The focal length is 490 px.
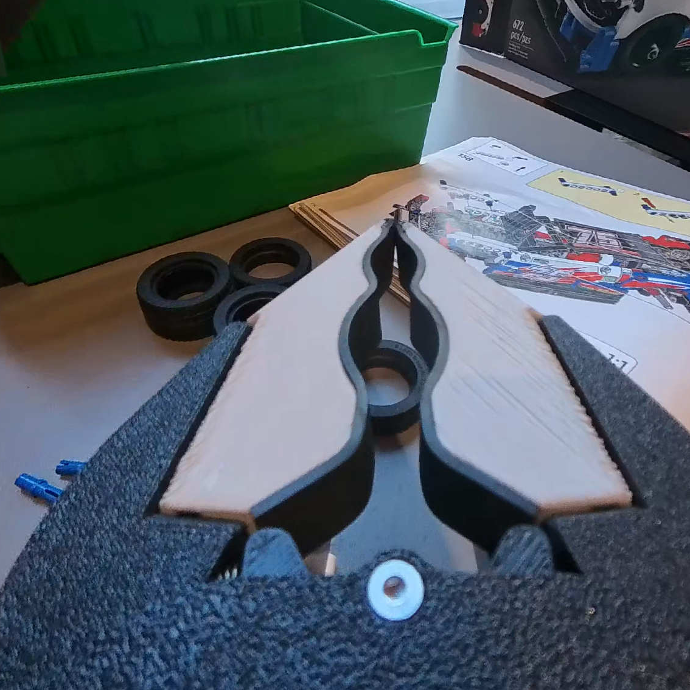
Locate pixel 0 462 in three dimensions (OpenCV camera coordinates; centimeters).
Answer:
(-12.5, 3.9, 20.8)

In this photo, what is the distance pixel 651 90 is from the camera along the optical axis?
0.41 meters

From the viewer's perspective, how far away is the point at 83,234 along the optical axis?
10.36 inches

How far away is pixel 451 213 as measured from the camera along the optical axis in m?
0.29

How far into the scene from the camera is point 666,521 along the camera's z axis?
0.06 m

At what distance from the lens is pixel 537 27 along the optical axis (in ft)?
1.59

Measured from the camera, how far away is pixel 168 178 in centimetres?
26.2

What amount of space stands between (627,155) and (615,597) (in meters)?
0.43

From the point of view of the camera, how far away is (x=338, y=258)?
0.11 m

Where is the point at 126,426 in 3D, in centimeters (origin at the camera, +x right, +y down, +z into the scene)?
(-3.2, 1.1, 8.1)

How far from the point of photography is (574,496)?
66 mm

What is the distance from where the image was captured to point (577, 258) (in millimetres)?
247

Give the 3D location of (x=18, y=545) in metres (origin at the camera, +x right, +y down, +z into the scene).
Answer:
(-0.105, 0.062, 0.189)
